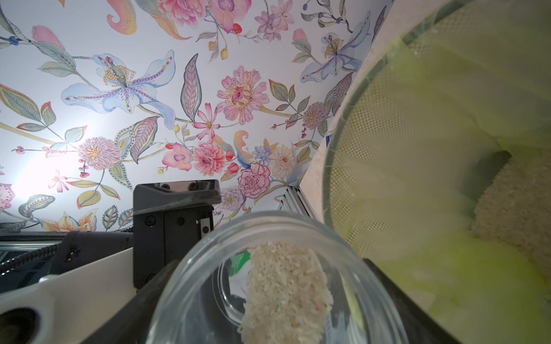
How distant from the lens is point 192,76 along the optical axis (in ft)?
1.633

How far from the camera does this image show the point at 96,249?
174 mm

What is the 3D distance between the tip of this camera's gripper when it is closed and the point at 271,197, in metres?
0.710

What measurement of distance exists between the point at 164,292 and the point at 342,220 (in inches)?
6.80

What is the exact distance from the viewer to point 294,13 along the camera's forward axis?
0.485 meters

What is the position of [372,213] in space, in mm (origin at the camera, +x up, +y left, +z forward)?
(-51, -115, 214)

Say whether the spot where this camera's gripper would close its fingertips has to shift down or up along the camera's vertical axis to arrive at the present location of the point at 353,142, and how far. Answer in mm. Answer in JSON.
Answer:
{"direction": "up", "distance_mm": 74}

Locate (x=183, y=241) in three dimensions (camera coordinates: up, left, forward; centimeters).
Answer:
(-5.7, 6.9, 15.5)

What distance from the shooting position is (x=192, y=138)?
58.3 centimetres

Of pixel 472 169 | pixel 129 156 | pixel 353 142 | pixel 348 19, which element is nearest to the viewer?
pixel 353 142

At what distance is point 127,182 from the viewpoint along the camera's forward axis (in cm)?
59.9

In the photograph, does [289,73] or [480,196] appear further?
[289,73]

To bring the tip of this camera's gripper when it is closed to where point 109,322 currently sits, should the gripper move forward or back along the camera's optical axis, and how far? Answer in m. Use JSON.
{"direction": "back", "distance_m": 0.034}

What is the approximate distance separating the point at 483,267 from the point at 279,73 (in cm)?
52.8

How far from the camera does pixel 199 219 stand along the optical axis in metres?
0.166

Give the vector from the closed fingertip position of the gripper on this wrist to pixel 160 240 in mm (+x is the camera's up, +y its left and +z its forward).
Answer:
(-3, 83, 50)

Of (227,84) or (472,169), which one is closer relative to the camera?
(472,169)

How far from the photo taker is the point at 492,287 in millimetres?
163

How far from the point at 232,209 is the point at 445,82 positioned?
0.726 m

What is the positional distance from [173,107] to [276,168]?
1.274ft

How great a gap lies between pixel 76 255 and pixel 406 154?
34.2 cm

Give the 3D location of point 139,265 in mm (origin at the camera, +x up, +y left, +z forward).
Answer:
(-67, 92, 136)

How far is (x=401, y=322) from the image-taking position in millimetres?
67

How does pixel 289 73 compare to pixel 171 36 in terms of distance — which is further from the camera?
pixel 289 73

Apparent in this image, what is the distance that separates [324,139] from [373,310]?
601mm

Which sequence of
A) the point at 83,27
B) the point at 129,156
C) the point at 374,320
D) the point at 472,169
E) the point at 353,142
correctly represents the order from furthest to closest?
the point at 129,156, the point at 83,27, the point at 472,169, the point at 353,142, the point at 374,320

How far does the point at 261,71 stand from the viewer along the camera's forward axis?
0.537 m
